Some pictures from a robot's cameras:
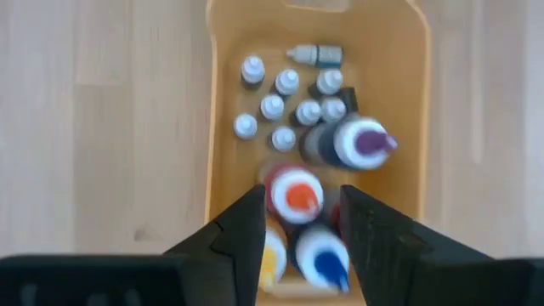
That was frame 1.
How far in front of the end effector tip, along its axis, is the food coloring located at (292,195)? About 4.2 cm along the axis.
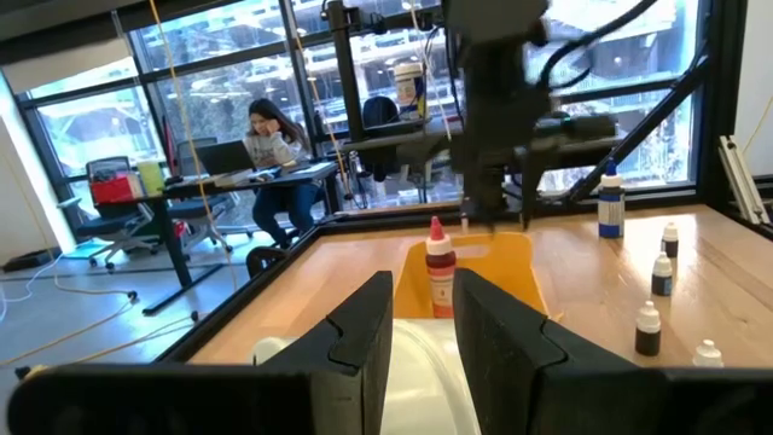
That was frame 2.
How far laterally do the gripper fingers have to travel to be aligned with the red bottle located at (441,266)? 4.8 cm to the right, more or less.
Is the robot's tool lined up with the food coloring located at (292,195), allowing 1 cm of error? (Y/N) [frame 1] N
